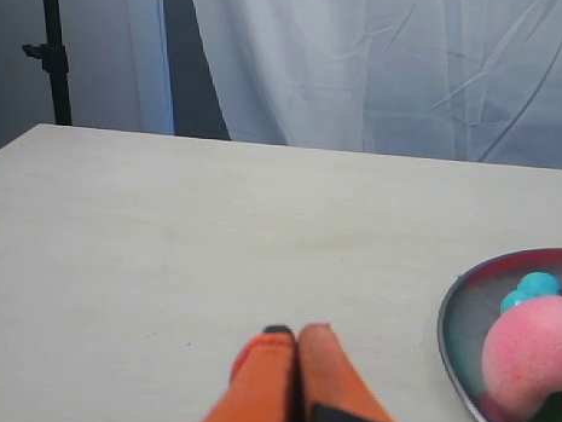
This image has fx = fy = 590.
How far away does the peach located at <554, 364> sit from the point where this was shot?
12.3 inches
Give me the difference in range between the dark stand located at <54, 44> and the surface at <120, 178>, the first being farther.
7.2 inches
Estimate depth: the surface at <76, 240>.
20.3 inches
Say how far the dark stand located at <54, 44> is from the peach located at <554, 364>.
28.8 inches
